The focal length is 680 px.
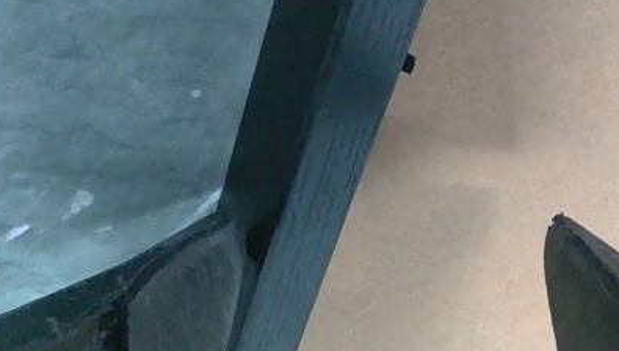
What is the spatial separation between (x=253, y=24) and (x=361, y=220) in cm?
6.4

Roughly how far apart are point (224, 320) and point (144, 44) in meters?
0.057

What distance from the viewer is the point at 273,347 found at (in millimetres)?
184

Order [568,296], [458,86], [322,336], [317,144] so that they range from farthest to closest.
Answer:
[322,336] → [458,86] → [317,144] → [568,296]

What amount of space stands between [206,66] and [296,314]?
2.70 inches

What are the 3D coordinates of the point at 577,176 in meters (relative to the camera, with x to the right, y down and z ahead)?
(0.085, 0.000, 0.205)

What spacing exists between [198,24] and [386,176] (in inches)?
2.54

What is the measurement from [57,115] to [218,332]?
5.2 centimetres

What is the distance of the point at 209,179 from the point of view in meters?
0.165

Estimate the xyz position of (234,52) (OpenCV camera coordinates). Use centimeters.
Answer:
(-1.6, -2.6, 14.8)

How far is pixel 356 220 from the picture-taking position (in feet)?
0.601

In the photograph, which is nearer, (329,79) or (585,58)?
(329,79)

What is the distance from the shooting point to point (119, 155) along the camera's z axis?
150mm

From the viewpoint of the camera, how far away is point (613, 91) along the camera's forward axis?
191 mm

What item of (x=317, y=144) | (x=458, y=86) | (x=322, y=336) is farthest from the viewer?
(x=322, y=336)

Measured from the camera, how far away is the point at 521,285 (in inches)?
8.83

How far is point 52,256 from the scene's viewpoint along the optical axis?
6.19 inches

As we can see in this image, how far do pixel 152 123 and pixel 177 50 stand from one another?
17 millimetres

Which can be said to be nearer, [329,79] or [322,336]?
[329,79]

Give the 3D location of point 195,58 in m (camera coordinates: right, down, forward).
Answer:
(-0.023, -0.024, 0.145)

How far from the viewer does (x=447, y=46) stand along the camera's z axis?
6.38 inches

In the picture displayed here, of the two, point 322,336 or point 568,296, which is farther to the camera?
point 322,336

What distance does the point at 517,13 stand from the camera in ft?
0.539
